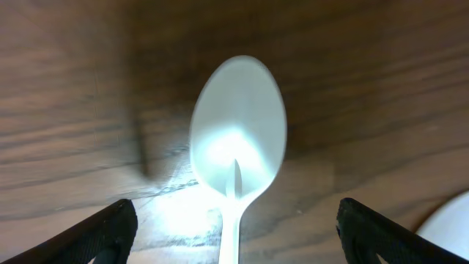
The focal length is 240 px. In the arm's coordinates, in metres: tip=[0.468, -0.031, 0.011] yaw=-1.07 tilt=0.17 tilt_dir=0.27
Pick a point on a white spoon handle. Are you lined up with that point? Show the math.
White spoon handle: at (230, 229)
Where the gripper would land: (231, 202)
Offset right in the picture ≈ 0.000 m
Offset up in the picture ≈ -0.021 m
Picture right, in the arm's axes = (cos(yaw), sin(yaw)) = (cos(-1.07), sin(-1.07)) = (0.480, -0.877)
Picture up, in the arm's axes = (-sin(yaw), cos(yaw)) = (0.877, 0.480)
Move = offset right · picture right + offset up · picture up = 0.000 · (0.480, -0.877) + (-0.021) · (0.877, 0.480) = (-0.018, -0.010) m
Goal = tip + move = (0.468, -0.031) + (-0.018, -0.010) = (0.450, -0.041) m
Distance to move = √((-0.018)² + (-0.010)²) = 0.021 m
Lined up (within 0.02 m)? 0.021 ≥ 0.02, so no
